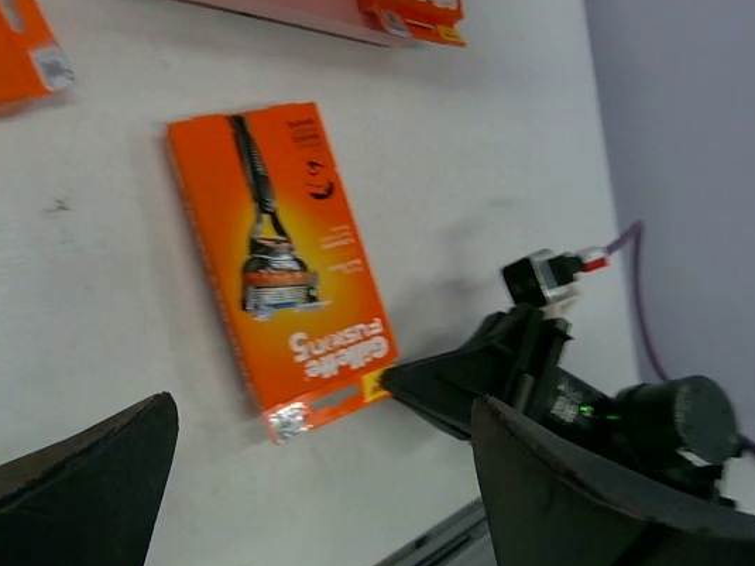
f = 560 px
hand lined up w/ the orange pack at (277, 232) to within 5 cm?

Nope.

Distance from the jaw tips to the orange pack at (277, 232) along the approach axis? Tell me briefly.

Roughly 18.7 cm ahead of the tips.

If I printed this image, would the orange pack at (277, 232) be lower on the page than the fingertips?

Nope.

